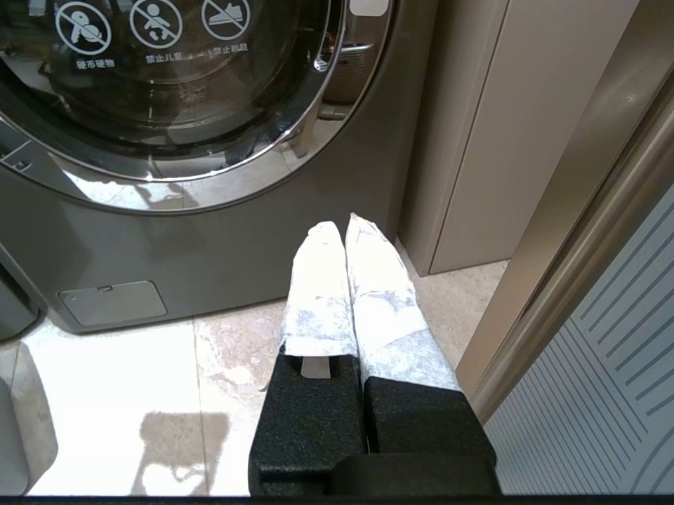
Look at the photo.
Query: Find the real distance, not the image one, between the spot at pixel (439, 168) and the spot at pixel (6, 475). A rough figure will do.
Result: ~81 centimeters
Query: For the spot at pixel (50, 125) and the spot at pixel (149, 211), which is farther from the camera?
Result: That's the spot at pixel (149, 211).
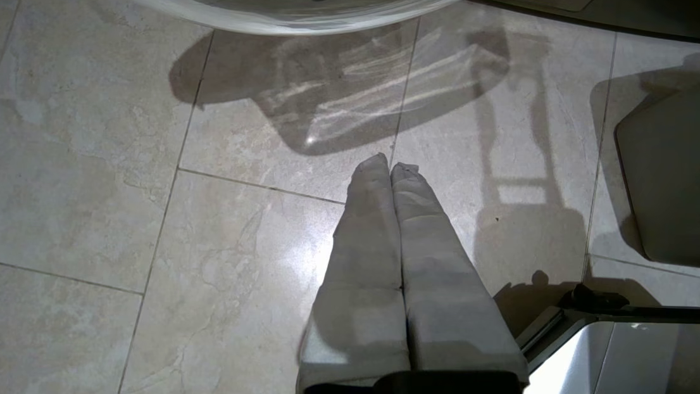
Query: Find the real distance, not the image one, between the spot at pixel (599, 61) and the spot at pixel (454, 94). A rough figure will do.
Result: ~26 centimeters
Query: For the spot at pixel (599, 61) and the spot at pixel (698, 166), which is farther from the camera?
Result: That's the spot at pixel (599, 61).
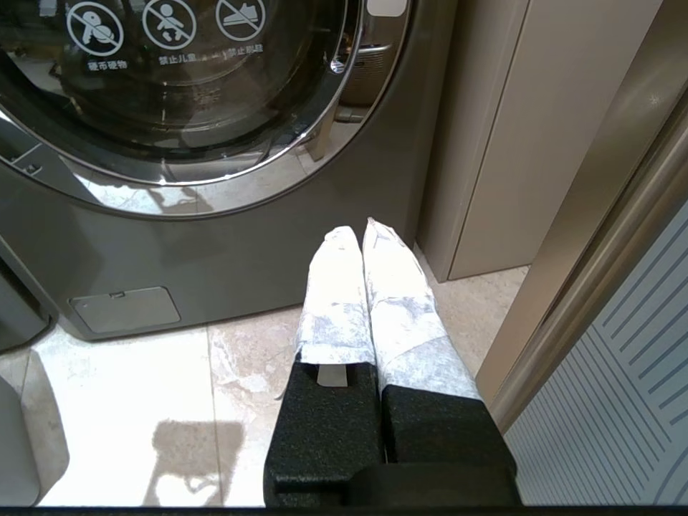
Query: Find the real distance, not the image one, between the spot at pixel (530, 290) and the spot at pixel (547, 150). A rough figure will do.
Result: ~38 centimeters
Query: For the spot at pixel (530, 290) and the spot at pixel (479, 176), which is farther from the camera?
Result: That's the spot at pixel (479, 176).
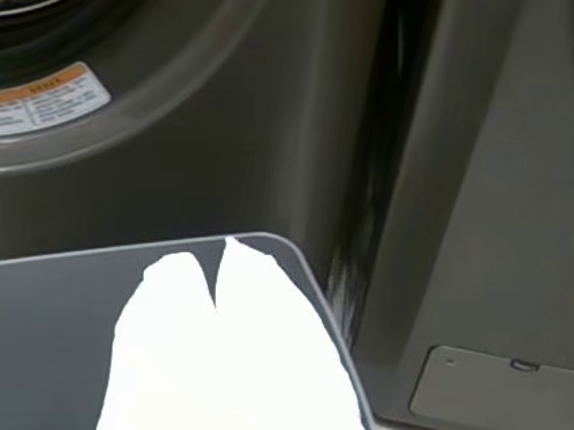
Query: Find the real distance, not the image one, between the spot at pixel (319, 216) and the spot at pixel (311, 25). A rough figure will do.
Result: ~20 centimeters
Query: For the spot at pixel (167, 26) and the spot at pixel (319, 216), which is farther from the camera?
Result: That's the spot at pixel (319, 216).
